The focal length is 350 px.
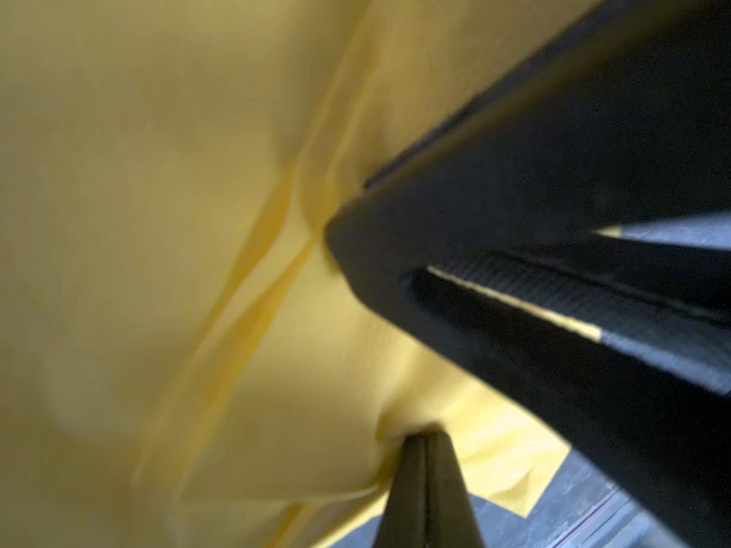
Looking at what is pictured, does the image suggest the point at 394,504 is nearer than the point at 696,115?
No

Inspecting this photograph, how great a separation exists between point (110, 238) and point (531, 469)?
127 mm

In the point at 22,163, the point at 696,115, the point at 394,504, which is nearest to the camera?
the point at 696,115

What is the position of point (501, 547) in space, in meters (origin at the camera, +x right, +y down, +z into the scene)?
(0.061, 0.114, 0.155)

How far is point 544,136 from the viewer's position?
0.023 metres

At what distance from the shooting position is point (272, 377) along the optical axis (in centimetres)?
6.6

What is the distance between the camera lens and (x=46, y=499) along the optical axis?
63mm

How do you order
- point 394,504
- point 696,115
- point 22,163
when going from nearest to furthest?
point 696,115
point 22,163
point 394,504

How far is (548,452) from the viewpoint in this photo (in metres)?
0.112

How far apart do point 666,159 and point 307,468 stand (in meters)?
0.079

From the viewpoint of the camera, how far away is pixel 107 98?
0.046m

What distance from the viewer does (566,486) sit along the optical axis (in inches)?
6.34

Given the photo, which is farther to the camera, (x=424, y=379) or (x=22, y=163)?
(x=424, y=379)

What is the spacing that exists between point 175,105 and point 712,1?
0.054 meters

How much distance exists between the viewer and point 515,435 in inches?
3.91

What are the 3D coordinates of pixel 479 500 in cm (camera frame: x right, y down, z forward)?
(4.3, 7.8, 12.8)

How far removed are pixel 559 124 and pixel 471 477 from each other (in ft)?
0.346

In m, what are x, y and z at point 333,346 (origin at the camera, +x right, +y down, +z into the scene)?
(-0.005, 0.013, 0.069)

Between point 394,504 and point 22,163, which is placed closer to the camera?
point 22,163

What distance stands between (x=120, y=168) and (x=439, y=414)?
76mm

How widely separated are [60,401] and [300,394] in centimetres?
3.3

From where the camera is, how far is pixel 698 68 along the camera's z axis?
1.6 cm

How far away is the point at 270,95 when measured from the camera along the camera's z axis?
0.050 metres
